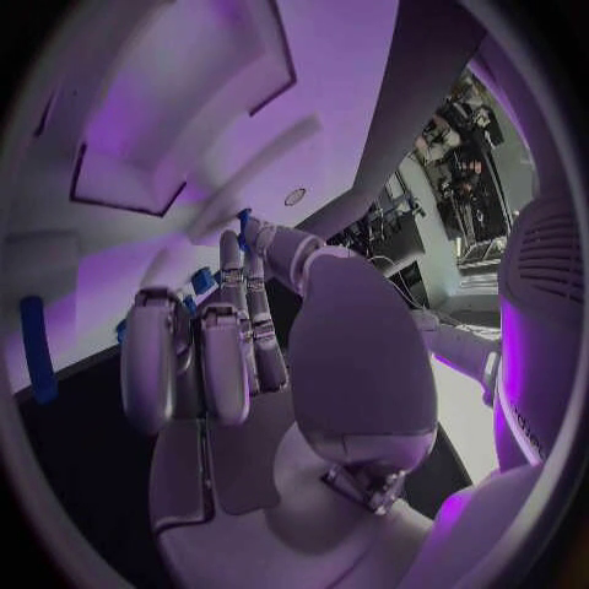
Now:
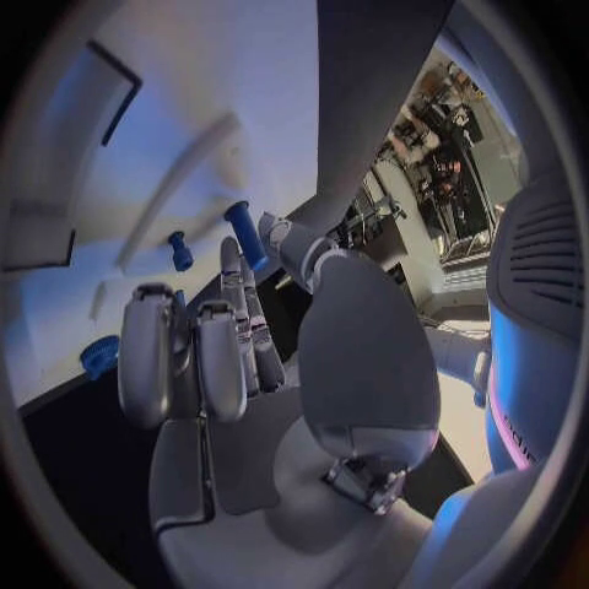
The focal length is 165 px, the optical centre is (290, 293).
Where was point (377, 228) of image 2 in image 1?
[395, 225]
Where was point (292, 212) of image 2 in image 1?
[327, 204]
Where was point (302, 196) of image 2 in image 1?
[340, 190]
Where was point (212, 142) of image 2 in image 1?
[297, 137]
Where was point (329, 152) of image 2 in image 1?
[370, 154]
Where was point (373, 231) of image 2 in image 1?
[392, 227]
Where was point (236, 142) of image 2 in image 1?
[312, 140]
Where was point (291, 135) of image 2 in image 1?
[348, 139]
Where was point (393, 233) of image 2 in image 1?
[411, 231]
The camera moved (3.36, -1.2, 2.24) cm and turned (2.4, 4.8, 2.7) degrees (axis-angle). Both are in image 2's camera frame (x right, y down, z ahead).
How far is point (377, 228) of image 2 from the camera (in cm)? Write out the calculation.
In image 1: (395, 225)
Lens distortion: too large to triangulate
Depth ≈ 143.9 cm
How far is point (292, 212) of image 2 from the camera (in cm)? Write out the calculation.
In image 1: (327, 204)
Lens distortion: too large to triangulate
Depth ≈ 22.8 cm
